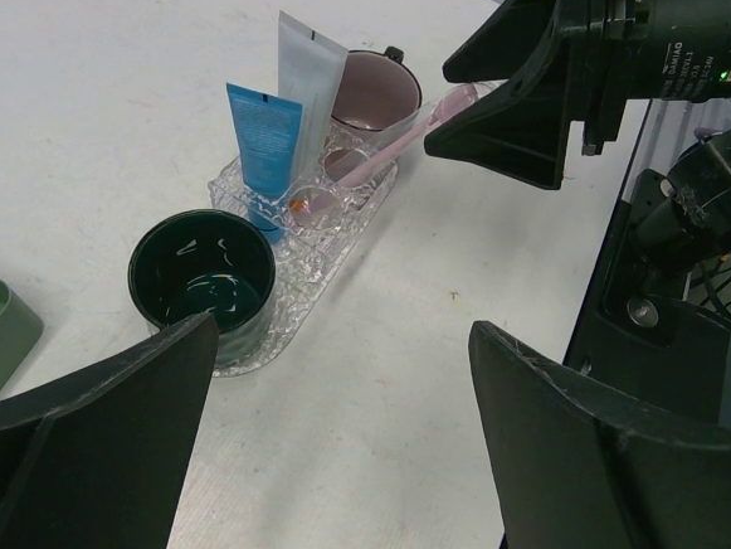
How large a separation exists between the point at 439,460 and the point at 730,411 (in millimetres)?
270

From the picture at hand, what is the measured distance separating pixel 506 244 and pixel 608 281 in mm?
99

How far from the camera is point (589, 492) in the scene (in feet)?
0.237

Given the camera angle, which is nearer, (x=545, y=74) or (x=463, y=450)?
(x=545, y=74)

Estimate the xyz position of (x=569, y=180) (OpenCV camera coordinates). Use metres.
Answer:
(0.211, -0.097, 0.514)

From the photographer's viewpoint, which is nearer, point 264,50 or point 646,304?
point 646,304

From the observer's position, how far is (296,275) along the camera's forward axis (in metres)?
0.408

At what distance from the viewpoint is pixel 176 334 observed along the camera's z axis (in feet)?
0.405

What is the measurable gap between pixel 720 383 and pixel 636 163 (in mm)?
244

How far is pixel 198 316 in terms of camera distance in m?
0.139

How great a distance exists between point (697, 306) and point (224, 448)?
44.0 cm

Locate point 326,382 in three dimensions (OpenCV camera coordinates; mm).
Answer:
(-30, 81, 375)

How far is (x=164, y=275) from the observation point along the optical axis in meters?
0.336

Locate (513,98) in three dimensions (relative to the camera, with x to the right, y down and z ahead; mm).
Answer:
(70, -83, 234)

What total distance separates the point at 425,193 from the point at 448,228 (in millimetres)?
42

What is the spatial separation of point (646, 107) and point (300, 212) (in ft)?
1.577

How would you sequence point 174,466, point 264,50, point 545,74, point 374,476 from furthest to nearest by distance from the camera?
point 264,50 > point 374,476 > point 545,74 > point 174,466

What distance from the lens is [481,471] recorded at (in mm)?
366

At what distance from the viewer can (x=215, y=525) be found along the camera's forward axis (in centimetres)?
31.9

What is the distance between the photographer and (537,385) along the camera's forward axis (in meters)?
0.094

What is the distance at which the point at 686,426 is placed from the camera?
73mm

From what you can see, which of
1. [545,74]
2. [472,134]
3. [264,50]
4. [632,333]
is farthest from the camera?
[264,50]
